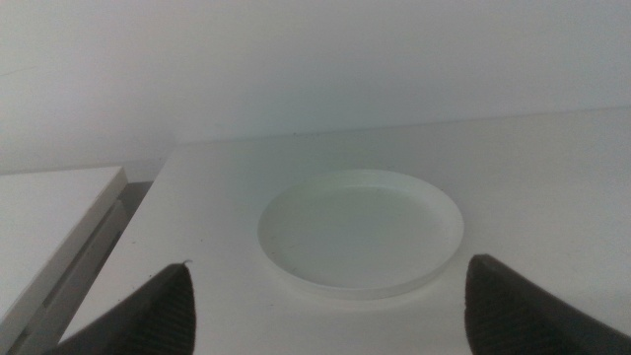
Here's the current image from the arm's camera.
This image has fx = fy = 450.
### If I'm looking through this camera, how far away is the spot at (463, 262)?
Roughly 36.6 centimeters from the viewpoint.

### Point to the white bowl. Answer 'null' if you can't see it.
(360, 232)

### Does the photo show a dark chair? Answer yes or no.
no

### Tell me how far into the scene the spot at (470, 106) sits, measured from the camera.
That's 62.1 centimeters.

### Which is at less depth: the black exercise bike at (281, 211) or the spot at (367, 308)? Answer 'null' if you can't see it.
null

